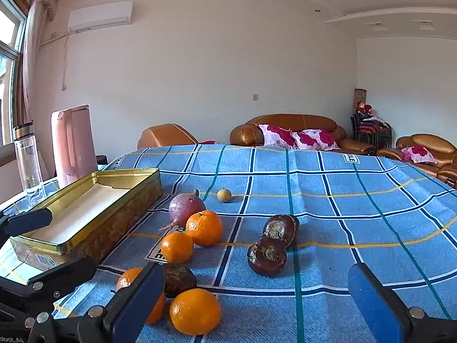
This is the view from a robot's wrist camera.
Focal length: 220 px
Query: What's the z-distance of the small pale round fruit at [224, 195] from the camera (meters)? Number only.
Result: 0.38
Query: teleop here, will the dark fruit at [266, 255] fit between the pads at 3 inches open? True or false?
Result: True
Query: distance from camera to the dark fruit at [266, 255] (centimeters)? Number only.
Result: 21
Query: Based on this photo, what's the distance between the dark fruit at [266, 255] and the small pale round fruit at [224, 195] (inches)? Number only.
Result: 7
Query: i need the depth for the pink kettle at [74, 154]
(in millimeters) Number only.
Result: 418
